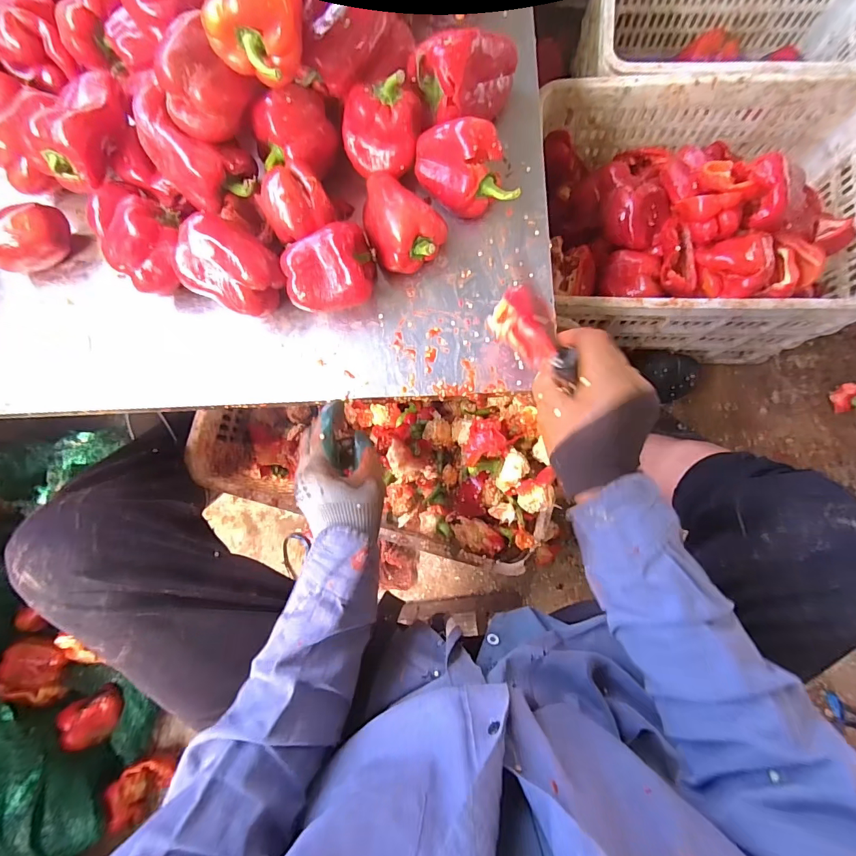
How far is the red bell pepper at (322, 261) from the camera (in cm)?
47.0
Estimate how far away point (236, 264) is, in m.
0.43
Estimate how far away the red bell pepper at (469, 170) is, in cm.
47.5
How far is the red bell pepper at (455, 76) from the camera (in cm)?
47.5
